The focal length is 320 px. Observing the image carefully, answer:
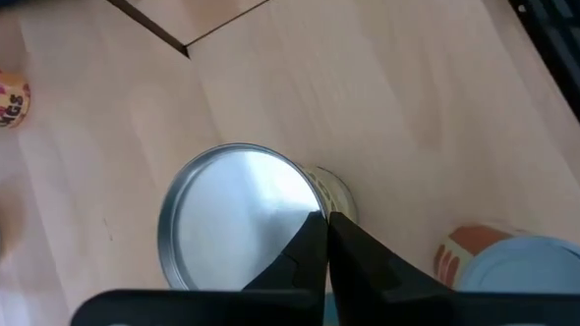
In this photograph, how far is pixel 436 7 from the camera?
20.3 cm

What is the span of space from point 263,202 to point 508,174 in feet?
0.514

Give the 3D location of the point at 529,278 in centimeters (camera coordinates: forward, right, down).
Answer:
(13.5, 10.5, 5.1)

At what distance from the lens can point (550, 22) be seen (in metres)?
0.227

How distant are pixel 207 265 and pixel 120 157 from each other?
0.239 metres

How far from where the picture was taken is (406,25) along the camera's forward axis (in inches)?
8.16

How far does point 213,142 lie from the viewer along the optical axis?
287 millimetres

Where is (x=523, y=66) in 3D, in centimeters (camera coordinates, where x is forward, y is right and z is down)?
(23.4, 17.4, -7.2)

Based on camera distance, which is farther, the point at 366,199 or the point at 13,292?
the point at 13,292

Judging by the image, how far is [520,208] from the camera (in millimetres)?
184

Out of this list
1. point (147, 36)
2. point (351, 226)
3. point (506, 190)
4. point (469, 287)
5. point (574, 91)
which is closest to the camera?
point (351, 226)

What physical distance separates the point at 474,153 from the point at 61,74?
0.394 m

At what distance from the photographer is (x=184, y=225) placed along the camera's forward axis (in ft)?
0.405

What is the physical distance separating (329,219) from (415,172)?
4.76 inches

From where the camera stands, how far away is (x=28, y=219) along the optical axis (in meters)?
0.336

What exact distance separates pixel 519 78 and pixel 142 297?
0.744 ft

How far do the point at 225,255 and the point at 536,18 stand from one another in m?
0.272

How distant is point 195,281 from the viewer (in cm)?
12.1

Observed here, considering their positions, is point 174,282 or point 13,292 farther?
point 13,292

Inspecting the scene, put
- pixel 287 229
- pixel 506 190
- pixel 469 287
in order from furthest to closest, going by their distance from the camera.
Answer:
1. pixel 506 190
2. pixel 469 287
3. pixel 287 229

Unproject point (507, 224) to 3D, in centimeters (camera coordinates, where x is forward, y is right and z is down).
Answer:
(18.5, 12.9, 3.7)

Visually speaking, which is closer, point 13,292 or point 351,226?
point 351,226

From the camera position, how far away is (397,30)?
0.684 feet
